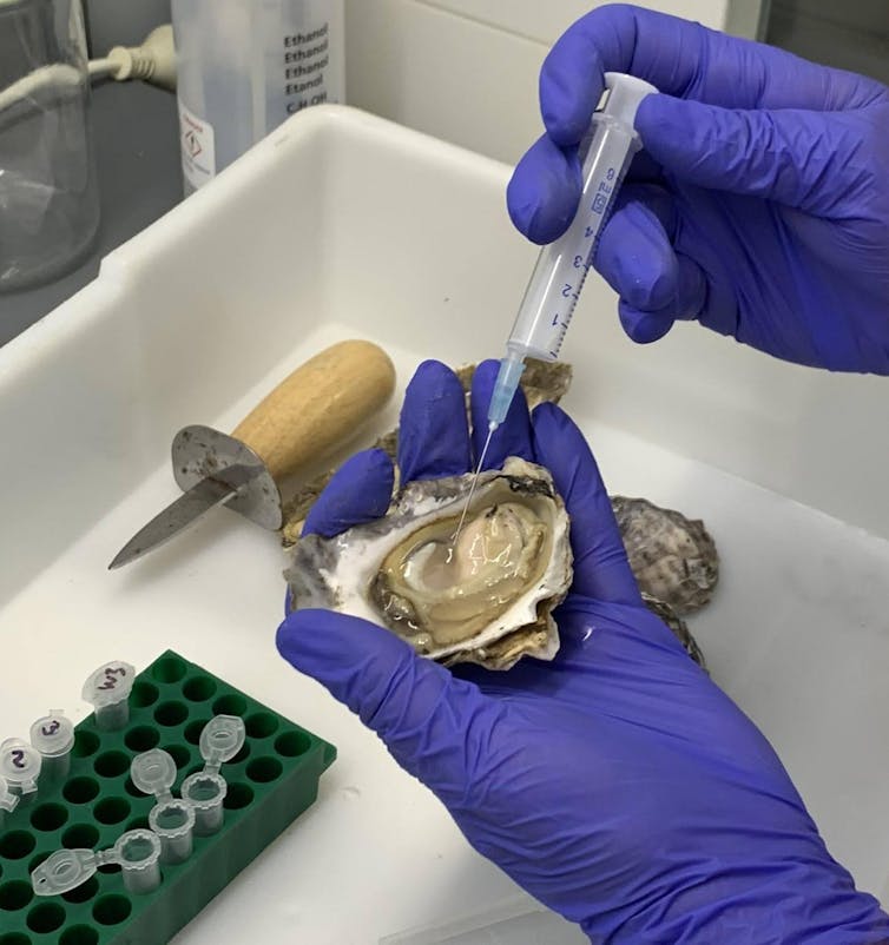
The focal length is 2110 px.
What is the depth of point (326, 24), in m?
0.780
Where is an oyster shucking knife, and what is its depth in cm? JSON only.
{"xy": [271, 442], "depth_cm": 73.4}
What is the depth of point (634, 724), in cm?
60.0
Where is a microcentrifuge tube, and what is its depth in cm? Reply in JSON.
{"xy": [89, 861], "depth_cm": 60.7}
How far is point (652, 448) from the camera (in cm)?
79.3
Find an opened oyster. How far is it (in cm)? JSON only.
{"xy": [452, 575], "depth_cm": 65.5}
